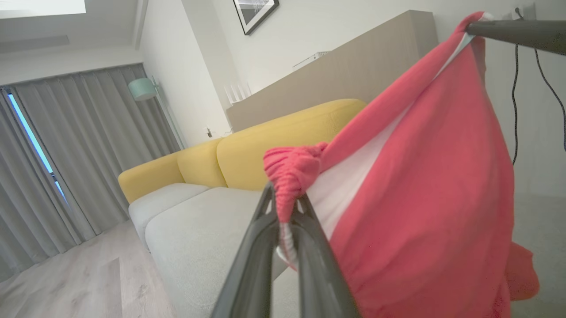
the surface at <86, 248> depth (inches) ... 91
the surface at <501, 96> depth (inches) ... 31
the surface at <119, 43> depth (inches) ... 110
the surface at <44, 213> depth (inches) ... 94
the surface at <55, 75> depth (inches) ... 96
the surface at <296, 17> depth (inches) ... 51
